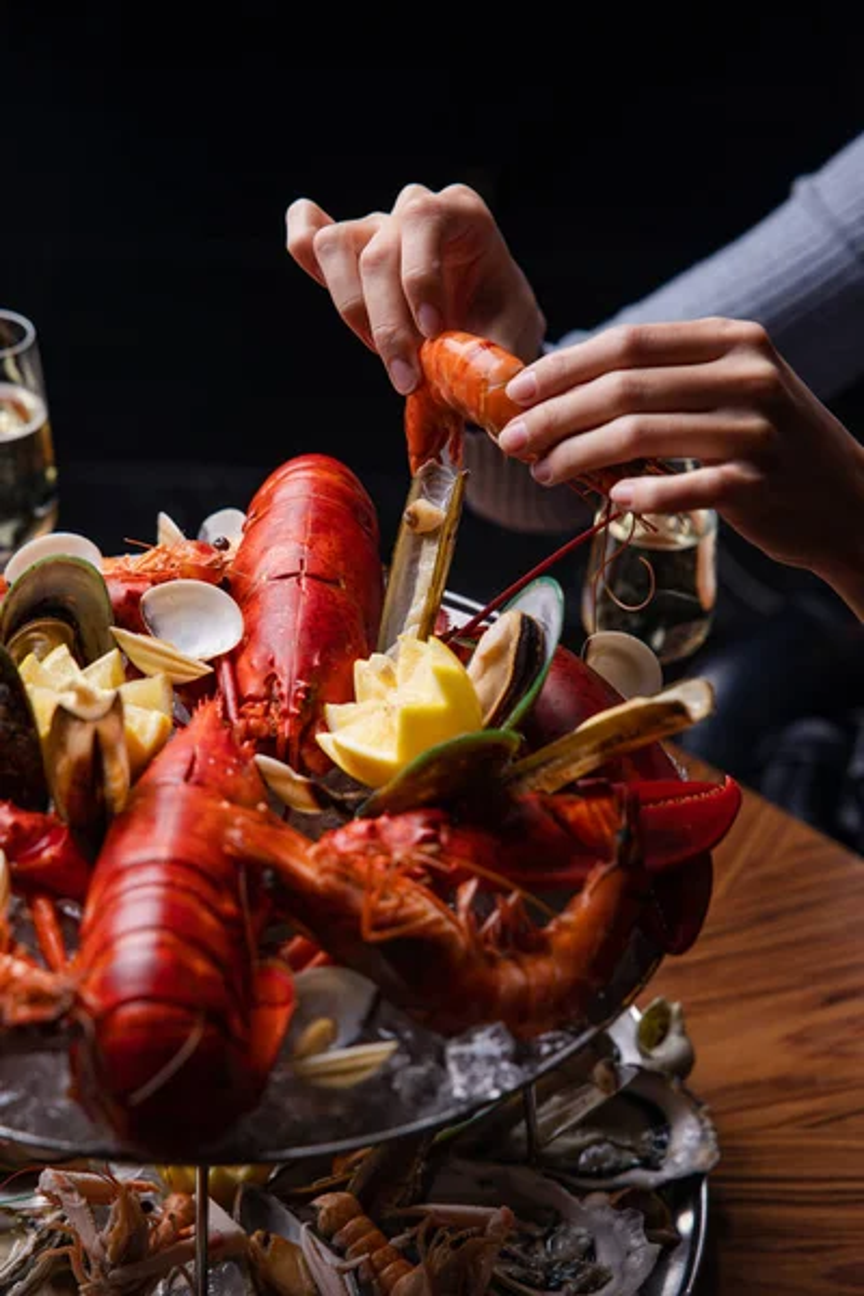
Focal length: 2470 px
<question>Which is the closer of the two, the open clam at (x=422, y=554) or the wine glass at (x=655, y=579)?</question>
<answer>I'd say the open clam.</answer>
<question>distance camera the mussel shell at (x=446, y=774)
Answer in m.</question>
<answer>About 1.010 m from the camera.</answer>
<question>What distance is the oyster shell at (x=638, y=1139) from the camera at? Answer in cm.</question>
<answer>Around 123.2 cm.</answer>
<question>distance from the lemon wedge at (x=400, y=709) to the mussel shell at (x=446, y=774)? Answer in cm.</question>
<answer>It's about 3.7 cm.</answer>
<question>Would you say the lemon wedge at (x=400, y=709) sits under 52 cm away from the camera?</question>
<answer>No.</answer>
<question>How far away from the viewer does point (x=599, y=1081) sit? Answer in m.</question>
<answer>Point (x=599, y=1081) sits about 1.220 m away.</answer>
